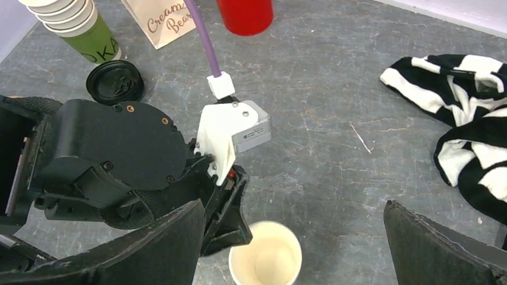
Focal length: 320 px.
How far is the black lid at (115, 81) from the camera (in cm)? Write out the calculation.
Actual size ≈ 9.7 cm
Edges: (86, 87), (140, 77)
Size in the image = sqrt((140 - 86)^2 + (87 - 77)^2) = 55 px
Distance from the camera = focal length * actual size / size in the image = 320 * 9.7 / 55 = 56.4 cm
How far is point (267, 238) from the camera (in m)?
0.409
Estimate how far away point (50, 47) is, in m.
0.657
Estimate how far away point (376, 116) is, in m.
0.568
